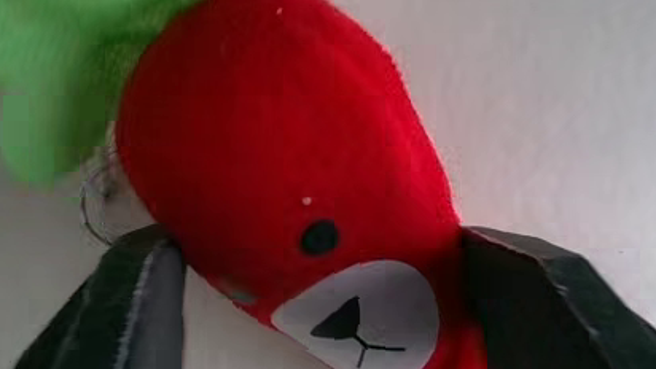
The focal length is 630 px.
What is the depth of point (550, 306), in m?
0.074
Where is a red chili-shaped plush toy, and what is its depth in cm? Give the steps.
Pixel: (271, 139)
Edges: (190, 261), (343, 15)
Size in pixels = √((343 − 190)² + (261 − 15)²) = 290 px
True size ≈ 4.2 cm
Distance from the camera = focal length × true size ÷ size in pixels = 630 × 4.2 ÷ 290 = 9.1 cm
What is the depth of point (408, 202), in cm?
9.0
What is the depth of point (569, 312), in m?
0.070
